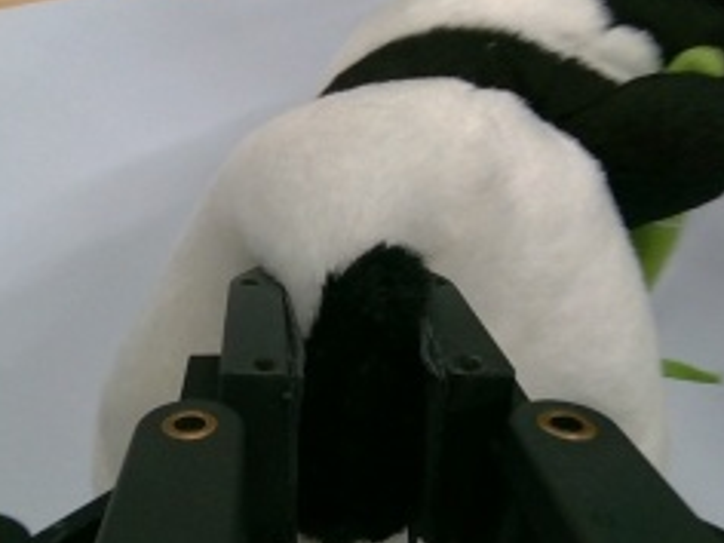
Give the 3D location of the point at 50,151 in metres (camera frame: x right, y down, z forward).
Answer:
(-0.133, -0.051, 0.272)

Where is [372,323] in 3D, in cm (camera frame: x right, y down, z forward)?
(0.1, 0.7, 9.6)

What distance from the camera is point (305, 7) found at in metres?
0.435

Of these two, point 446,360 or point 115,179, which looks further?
point 115,179

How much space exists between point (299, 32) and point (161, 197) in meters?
0.181

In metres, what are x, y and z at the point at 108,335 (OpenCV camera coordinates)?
(-0.089, 0.023, 0.225)

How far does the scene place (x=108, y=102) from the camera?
1.003 feet

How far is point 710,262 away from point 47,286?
13.71 inches

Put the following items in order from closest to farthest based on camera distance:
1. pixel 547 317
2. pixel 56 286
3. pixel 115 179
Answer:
pixel 547 317 < pixel 56 286 < pixel 115 179

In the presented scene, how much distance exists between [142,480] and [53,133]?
259 millimetres

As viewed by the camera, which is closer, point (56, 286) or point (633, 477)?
point (633, 477)

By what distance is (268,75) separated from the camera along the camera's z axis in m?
0.368

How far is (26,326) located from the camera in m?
0.216

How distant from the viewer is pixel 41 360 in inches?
8.27

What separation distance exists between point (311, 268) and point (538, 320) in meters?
0.045

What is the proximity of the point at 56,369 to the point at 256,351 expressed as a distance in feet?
0.512

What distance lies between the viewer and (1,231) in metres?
0.237

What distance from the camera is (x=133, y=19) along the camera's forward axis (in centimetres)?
36.0

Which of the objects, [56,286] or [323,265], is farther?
[56,286]

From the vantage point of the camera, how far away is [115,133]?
0.294 metres

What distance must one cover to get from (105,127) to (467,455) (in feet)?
0.863

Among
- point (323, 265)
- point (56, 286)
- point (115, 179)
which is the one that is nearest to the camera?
point (323, 265)

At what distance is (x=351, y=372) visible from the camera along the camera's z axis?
9.6 cm
